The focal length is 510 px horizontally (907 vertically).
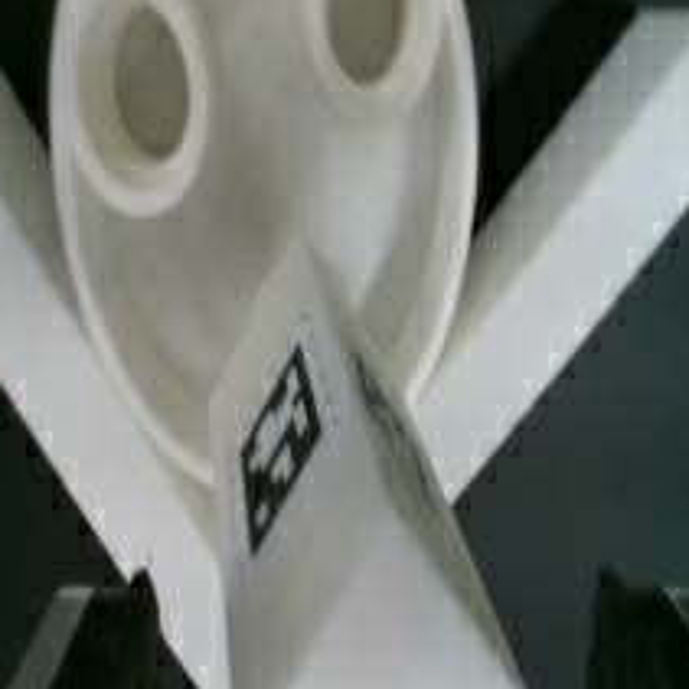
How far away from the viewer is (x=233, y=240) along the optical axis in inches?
5.81

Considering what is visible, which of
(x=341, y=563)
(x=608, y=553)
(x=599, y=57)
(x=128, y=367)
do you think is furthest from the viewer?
(x=608, y=553)

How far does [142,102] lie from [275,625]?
94mm

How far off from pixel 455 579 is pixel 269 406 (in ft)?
0.153

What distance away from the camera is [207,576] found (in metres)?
0.143

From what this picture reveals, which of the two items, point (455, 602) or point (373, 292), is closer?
point (455, 602)

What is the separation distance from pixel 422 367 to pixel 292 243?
0.130 ft

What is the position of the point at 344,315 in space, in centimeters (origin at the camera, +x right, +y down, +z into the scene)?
(0.0, -0.4, 12.1)

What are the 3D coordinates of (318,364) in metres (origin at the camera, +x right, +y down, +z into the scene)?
(-0.005, 0.002, 0.104)

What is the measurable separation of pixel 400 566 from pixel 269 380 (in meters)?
0.049

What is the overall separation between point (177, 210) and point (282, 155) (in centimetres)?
3.0

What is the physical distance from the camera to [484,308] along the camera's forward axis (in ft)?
0.455

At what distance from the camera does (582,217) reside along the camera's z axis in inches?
5.25

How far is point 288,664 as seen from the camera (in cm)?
8.0

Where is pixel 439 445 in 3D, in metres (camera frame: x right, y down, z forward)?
(0.026, 0.016, 0.142)

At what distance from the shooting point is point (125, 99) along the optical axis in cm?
13.9

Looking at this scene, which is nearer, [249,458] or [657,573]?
[249,458]

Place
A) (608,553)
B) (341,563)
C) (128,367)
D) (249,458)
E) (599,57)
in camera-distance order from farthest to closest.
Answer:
(608,553), (599,57), (128,367), (249,458), (341,563)

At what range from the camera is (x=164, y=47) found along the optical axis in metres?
0.137

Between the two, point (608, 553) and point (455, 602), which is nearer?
point (455, 602)

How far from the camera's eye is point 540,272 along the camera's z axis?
0.135m

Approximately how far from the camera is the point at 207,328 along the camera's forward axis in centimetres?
15.1

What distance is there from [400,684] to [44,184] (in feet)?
0.391
